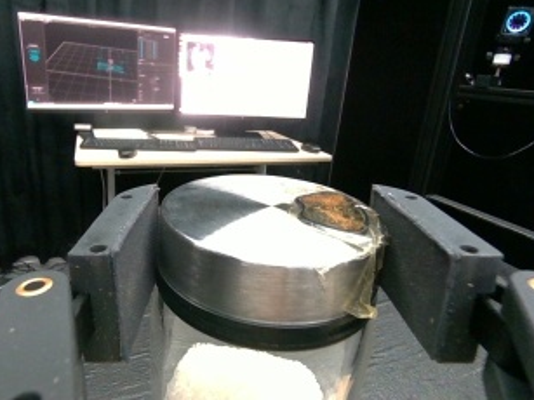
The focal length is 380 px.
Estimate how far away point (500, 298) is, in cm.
6.9
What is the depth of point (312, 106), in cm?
236.6
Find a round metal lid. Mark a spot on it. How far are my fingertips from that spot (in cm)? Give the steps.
Where the fingertips would meet: pixel (258, 216), depth: about 11.4 cm
Round metal lid: pixel (273, 239), depth: about 7.8 cm
Ahead = object depth - fingertip depth = 7.8 - 11.4 = -3.6 cm
Right of the fingertips: about 0.0 cm
Down from the fingertips: about 0.2 cm
Straight-line distance = sqrt(ahead^2 + right^2 + down^2) = sqrt((-3.6)^2 + 0.0^2 + 0.2^2) = 3.6 cm
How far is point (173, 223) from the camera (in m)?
0.08
